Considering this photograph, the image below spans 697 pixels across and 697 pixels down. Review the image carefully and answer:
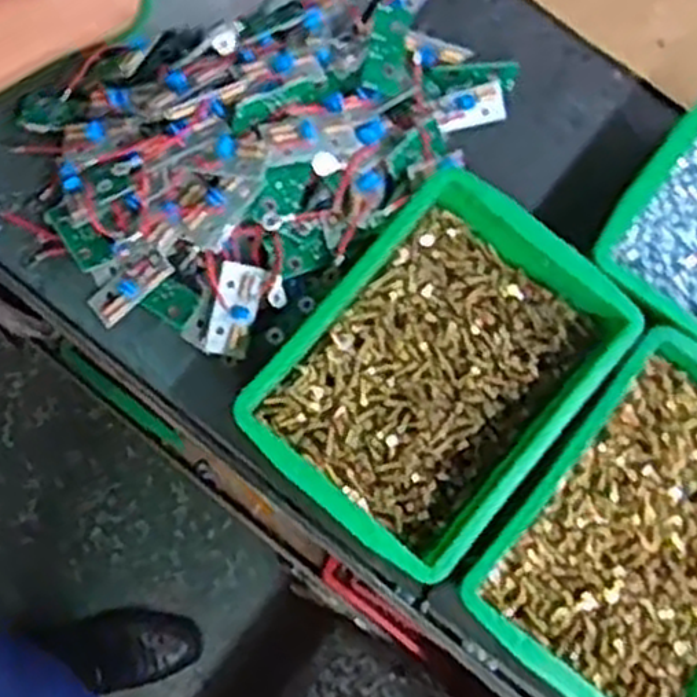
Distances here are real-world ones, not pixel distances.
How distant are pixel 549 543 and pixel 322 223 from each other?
0.900 feet

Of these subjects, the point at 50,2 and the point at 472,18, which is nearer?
the point at 50,2

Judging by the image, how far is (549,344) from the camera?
0.75 metres

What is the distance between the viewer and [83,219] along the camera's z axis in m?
0.74

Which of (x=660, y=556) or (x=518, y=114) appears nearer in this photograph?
(x=660, y=556)

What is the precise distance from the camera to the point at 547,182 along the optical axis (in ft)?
2.64

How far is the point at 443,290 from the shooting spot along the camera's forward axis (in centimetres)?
75.7

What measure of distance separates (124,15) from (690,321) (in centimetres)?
44.7

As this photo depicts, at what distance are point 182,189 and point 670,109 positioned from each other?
0.39 m

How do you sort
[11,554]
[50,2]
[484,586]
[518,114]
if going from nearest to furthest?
[50,2]
[484,586]
[518,114]
[11,554]

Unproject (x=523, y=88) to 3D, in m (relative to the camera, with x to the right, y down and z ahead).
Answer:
(0.136, -0.205, 0.808)

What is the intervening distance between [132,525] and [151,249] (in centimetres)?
81.5

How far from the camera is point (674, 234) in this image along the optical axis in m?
0.76

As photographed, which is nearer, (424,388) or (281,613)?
(424,388)

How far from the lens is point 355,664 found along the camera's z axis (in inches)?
56.65

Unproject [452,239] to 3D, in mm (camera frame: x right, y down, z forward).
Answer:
(76, -81, 759)

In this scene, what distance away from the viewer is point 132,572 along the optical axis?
141.6 centimetres

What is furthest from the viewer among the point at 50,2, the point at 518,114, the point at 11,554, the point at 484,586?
the point at 11,554

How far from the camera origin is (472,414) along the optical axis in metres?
0.74

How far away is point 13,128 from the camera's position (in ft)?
2.49

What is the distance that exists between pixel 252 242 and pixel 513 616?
12.68 inches

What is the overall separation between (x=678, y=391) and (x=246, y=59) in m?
0.39

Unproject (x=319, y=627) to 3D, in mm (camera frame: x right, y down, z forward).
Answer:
(-43, 397, 1441)
